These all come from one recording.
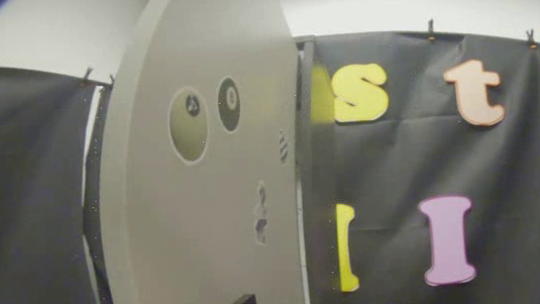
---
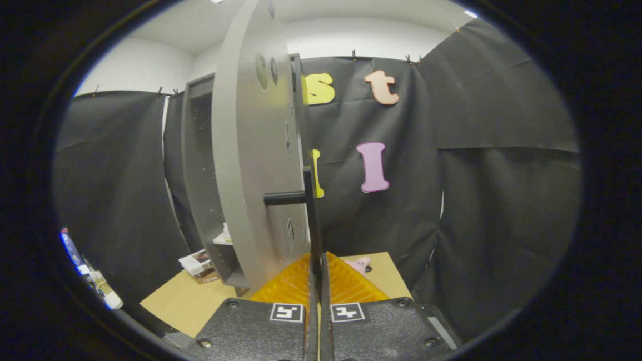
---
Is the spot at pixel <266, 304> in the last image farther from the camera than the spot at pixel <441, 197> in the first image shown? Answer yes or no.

No.

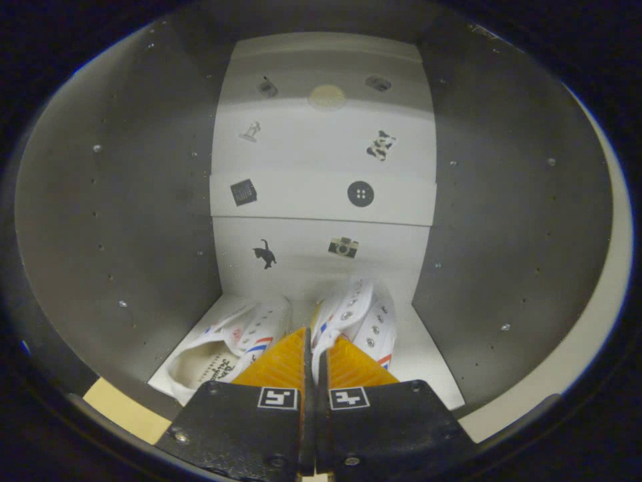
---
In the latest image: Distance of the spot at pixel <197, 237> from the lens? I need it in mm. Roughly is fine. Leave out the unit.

282

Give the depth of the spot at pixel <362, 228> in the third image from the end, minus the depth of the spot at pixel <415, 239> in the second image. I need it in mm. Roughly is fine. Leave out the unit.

541

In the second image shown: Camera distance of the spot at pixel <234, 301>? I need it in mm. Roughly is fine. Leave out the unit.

56

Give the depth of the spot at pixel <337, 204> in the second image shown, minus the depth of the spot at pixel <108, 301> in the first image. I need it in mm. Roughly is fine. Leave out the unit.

-718

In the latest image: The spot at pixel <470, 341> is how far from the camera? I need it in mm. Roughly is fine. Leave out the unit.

171

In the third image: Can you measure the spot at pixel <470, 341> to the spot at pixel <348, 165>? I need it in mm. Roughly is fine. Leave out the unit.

302

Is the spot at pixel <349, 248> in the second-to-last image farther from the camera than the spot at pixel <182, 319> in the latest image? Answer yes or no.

Yes.

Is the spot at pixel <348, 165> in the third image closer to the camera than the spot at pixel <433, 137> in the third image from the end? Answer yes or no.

Yes.

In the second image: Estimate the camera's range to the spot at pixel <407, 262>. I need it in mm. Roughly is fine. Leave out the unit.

413

